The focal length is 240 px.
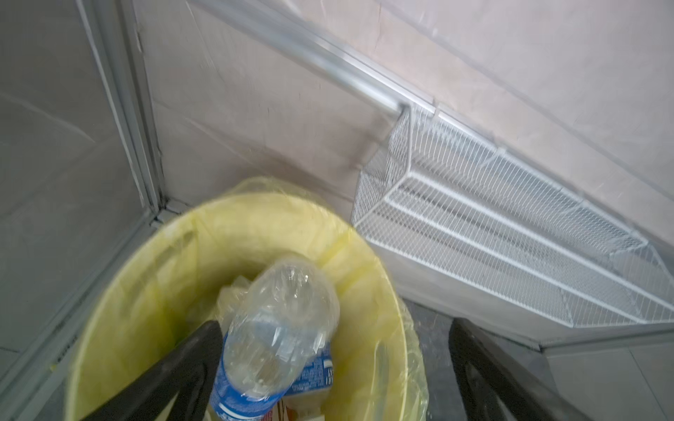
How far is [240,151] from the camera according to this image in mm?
406

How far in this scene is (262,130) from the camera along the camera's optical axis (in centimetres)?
36.8

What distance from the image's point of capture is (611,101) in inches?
10.25

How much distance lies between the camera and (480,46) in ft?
0.805

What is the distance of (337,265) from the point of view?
0.334 metres

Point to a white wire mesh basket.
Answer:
[511, 237]

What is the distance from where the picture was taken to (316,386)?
25.3 centimetres

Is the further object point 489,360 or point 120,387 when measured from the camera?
point 120,387

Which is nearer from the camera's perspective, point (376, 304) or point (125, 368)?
point (125, 368)

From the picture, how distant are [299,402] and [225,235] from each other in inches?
7.51

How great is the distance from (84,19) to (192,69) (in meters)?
0.105

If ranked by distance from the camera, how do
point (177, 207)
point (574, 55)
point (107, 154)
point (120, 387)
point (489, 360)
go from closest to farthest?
1. point (489, 360)
2. point (120, 387)
3. point (574, 55)
4. point (107, 154)
5. point (177, 207)

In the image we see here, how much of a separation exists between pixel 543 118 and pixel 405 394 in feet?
1.072

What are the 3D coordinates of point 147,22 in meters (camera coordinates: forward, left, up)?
(0.287, 0.231, 0.201)

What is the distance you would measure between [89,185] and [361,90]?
1.390 ft

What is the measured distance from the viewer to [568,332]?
0.696 meters

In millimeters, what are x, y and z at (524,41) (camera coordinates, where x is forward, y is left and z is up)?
(237, -189, 148)

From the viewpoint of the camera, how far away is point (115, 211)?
43.3cm

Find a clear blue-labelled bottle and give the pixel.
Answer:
(281, 320)
